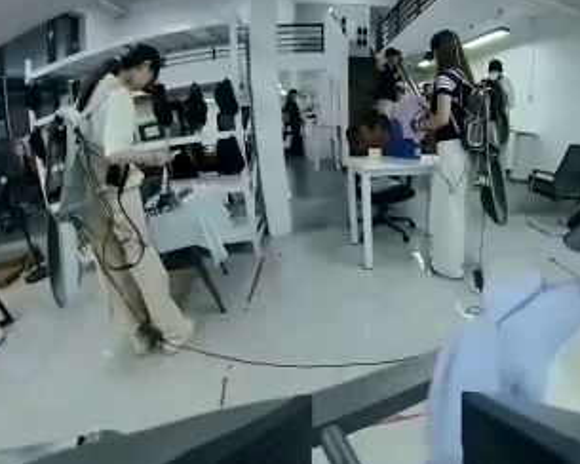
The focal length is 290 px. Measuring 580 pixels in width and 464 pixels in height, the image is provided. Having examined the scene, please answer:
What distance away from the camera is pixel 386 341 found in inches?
51.36

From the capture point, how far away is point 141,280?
4.769 feet

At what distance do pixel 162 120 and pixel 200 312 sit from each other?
1.474 m

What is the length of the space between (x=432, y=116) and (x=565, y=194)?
1.833 m

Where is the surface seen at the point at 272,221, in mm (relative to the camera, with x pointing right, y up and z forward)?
(-172, 105, 2969)

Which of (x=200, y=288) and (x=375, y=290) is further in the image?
(x=200, y=288)

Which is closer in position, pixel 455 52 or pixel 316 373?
pixel 316 373

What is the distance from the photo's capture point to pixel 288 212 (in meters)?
2.997

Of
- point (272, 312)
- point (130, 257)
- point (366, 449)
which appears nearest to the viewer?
point (366, 449)

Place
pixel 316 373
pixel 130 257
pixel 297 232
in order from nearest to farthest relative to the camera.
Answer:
pixel 316 373 → pixel 130 257 → pixel 297 232

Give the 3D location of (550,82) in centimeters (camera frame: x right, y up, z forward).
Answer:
(335.4, 223.9, 263.4)

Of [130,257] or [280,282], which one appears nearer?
[130,257]

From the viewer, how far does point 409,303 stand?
1559 mm

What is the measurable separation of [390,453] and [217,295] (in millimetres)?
1327

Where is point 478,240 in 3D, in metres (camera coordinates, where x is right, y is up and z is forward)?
(1.673, -0.056, 2.198)

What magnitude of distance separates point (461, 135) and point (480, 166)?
229mm

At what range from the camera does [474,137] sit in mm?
1402

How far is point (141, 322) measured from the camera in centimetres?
154.9

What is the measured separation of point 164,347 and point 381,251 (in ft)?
5.474

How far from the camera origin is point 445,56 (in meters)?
1.475

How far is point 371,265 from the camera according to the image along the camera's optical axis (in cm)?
202.7

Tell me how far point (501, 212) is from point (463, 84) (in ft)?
2.807

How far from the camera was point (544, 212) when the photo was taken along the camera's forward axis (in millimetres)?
2658
